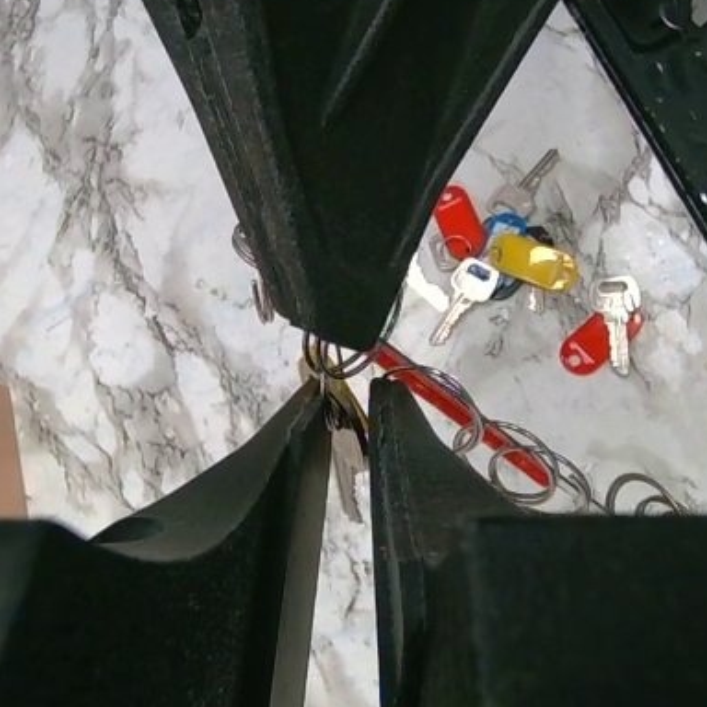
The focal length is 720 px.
Input: Can you tell how far the yellow key at (545,267) is from the camera (cm)? Answer in a sentence.
Output: The distance between the lens and the yellow key at (545,267) is 38.5 centimetres.
Input: Should the hand be moved left or right to match up with the yellow key at (545,267)? Answer in a sentence.
Output: The side of the gripper that the yellow key at (545,267) is on is the right.
